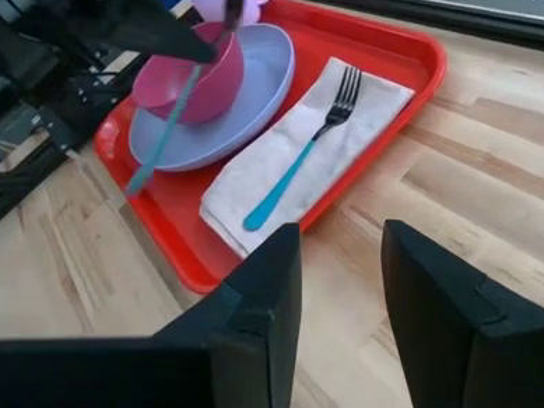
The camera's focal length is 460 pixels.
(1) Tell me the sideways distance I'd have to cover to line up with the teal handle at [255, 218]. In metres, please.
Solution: 0.053m to the left
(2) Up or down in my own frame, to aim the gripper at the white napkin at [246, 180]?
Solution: down
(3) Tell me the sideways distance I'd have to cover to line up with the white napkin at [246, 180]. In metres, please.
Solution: 0.065m to the left
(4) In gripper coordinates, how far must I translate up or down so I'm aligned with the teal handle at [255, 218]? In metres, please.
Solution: 0.154m down
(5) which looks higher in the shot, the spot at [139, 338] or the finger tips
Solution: the finger tips
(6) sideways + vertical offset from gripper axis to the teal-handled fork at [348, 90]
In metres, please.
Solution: 0.044m to the right / 0.046m down
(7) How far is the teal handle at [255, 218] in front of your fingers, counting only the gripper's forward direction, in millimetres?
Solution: 302mm
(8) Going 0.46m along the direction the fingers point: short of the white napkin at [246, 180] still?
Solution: no
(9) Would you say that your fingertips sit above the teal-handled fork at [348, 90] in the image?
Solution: no
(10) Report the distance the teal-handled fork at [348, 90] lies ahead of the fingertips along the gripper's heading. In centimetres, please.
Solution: 39.3cm
